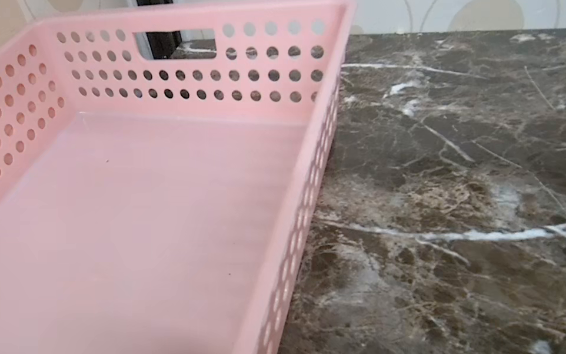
How far is the point at x=279, y=26 away from the point at x=9, y=100? I need it in millimetres.
That's roughly 201 mm.

Measure how far the point at x=128, y=158 and the point at x=192, y=85 are from each other. I need it in millimetres.
Roughly 71 mm in a straight line.

Of the two, the point at x=546, y=295 and the point at x=128, y=158, which is closest to the camera?
The point at x=546, y=295 is closer to the camera.

How far is the point at x=192, y=85 from me, looking through this camera? I need it in millimetres.
It's roughly 301 mm from the lens.

What is the depth value of the point at x=9, y=100? I need it in millimetres.
Roughly 267 mm from the viewpoint.

